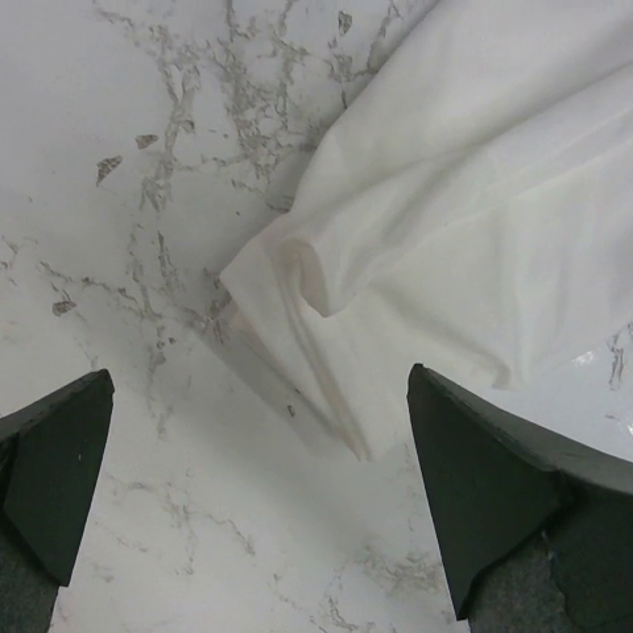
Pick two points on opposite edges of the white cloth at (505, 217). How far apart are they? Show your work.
Real size ≈ 13.8 cm
Edges: (375, 77), (612, 332)
Size in pixels = √((612 − 375)² + (332 − 77)²) = 348 px
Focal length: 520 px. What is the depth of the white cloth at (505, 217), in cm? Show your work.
Distance = focal length × real size ÷ size in pixels = 520 × 13.8 ÷ 348 = 20.6 cm
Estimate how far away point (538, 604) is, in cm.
8.0
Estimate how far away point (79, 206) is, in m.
0.22
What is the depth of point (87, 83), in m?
0.21
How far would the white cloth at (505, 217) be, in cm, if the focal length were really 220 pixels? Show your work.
Distance = focal length × real size ÷ size in pixels = 220 × 13.8 ÷ 348 = 8.7 cm
